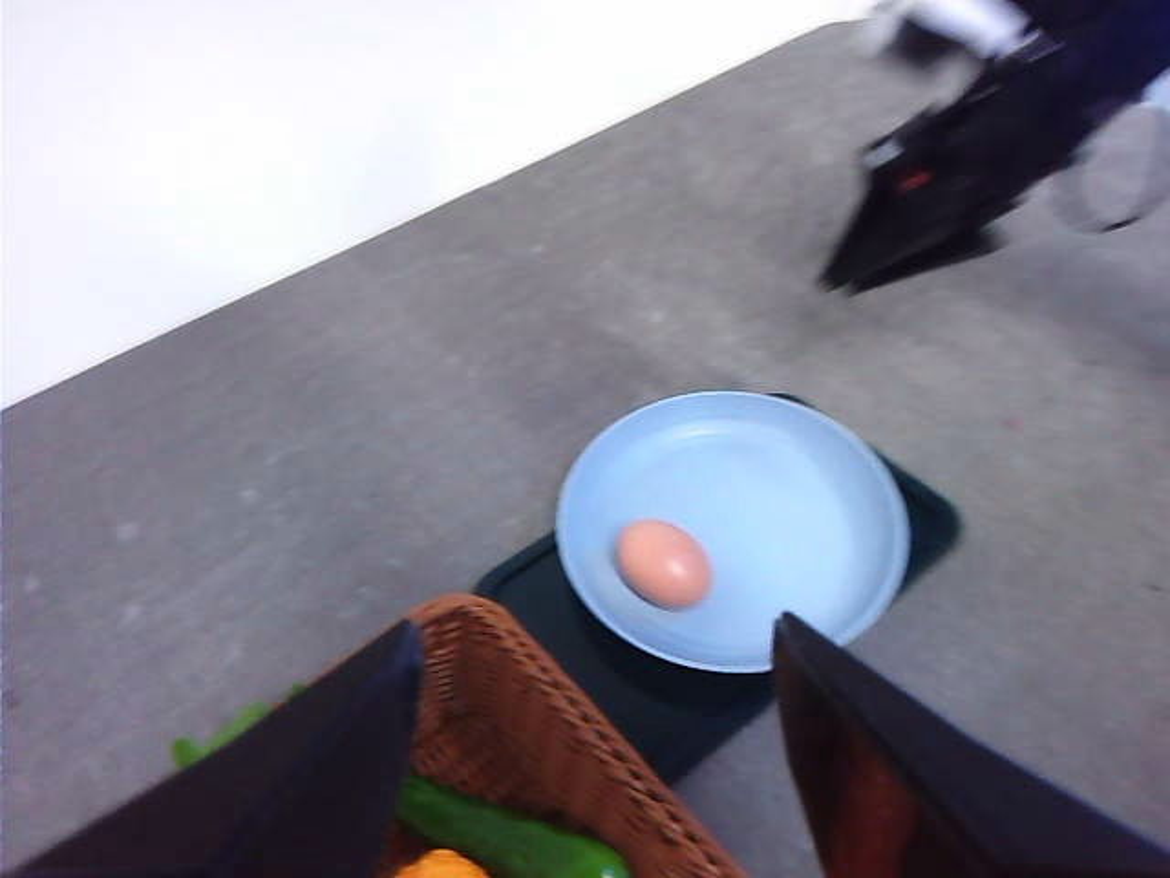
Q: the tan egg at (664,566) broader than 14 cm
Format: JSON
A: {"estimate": false}
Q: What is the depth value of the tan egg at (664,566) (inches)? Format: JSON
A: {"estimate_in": 18.7}
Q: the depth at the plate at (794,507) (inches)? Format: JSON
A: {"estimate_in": 20.8}
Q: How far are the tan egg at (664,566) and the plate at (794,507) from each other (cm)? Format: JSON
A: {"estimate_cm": 10.4}
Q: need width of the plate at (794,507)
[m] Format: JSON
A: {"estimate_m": 0.206}
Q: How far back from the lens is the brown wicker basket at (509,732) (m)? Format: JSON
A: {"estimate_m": 0.429}
